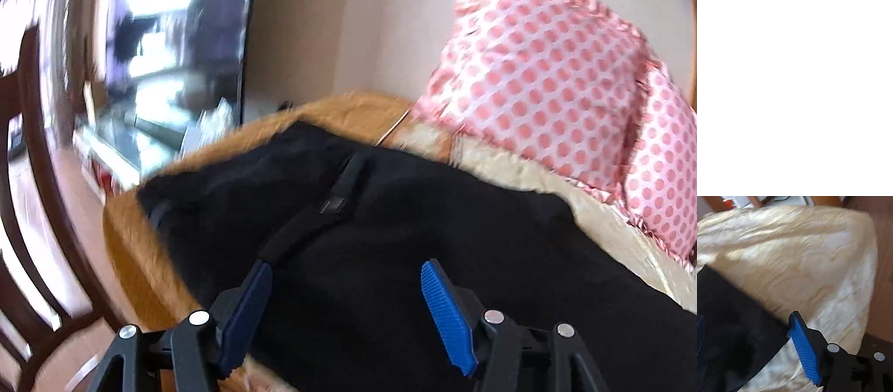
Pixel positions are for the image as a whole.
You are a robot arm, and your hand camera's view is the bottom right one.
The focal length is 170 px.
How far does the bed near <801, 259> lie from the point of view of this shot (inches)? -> 7 in from the camera.
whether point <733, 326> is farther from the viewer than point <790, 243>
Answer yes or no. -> No
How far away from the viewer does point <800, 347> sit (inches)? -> Somewhere near 4 in.
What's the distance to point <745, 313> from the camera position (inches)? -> 6 in.
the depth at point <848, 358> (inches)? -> Roughly 3 in from the viewpoint.
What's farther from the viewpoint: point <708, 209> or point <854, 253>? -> Point <708, 209> is further.
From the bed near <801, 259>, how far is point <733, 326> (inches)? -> Close to 4 in.
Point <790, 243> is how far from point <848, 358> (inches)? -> Around 6 in.
